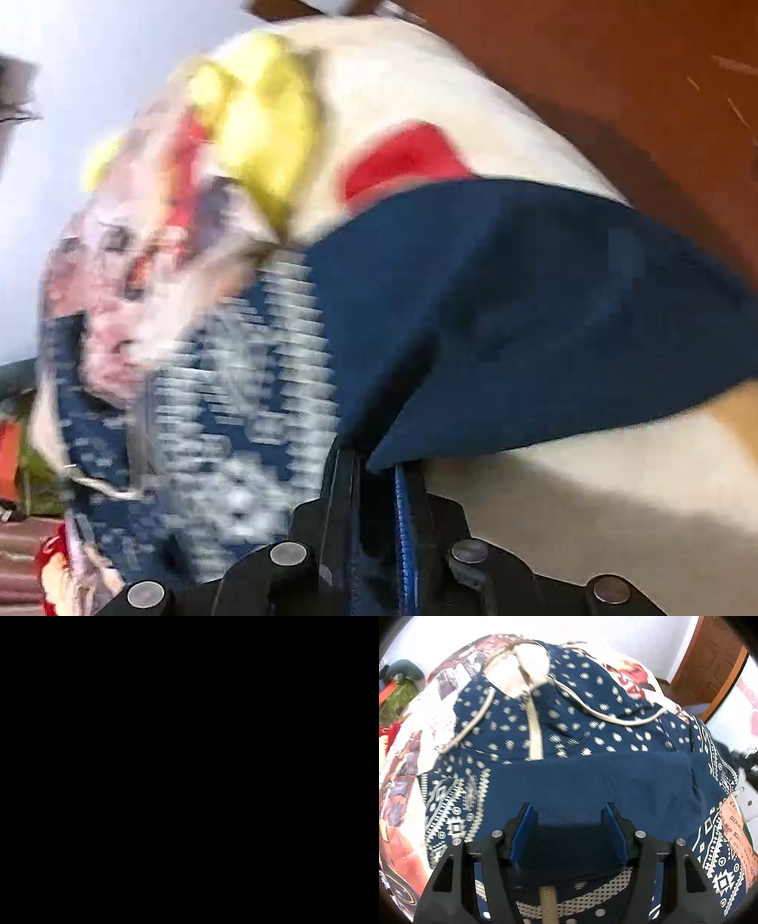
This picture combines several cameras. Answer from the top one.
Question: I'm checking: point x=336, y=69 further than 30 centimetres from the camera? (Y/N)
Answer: Y

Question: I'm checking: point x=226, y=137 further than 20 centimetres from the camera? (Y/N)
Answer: Y

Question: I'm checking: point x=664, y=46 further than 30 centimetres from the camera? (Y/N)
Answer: Y

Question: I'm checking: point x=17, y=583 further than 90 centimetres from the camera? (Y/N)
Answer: Y

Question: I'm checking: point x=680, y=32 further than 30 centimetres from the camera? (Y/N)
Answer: Y

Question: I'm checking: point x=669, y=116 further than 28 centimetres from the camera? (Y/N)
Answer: Y

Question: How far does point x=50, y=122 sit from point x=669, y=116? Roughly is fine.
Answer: about 156 centimetres

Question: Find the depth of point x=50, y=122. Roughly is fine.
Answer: about 107 centimetres

